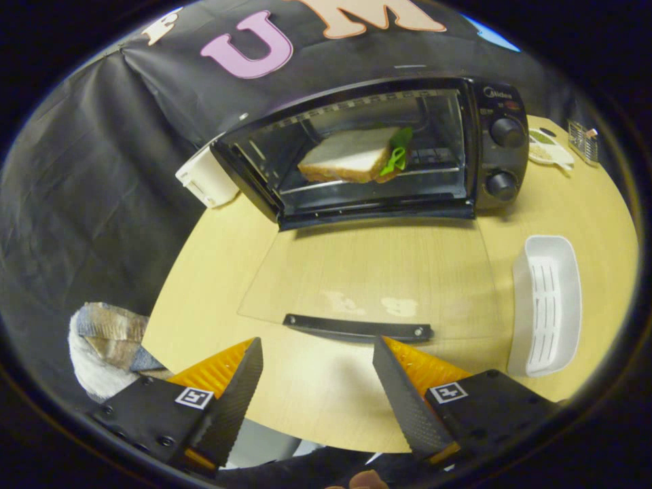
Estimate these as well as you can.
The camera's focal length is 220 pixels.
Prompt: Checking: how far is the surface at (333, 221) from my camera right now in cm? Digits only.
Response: 30.1

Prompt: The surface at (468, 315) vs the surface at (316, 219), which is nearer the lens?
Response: surface at (468, 315)

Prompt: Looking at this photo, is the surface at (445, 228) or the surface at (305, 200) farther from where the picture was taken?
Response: surface at (305, 200)

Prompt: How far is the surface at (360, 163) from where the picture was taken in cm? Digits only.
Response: 21.9

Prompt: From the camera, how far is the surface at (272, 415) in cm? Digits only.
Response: 19.4

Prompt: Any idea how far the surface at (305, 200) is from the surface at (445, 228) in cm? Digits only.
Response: 21.3

